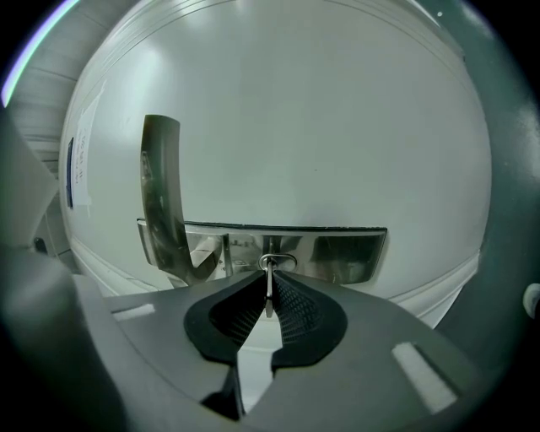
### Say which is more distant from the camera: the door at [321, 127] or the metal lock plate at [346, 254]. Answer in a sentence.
Ranking the door at [321, 127] and the metal lock plate at [346, 254] by depth, the farther comes out as the metal lock plate.

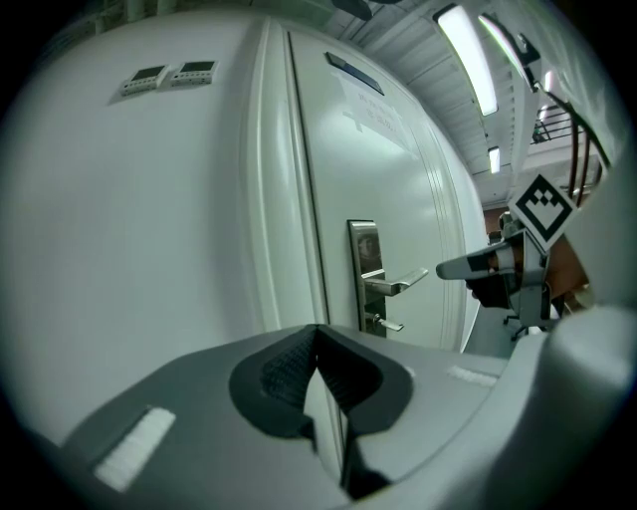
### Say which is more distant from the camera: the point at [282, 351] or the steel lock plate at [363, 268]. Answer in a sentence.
Ranking the point at [282, 351] and the steel lock plate at [363, 268] by depth, the farther comes out as the steel lock plate at [363, 268].

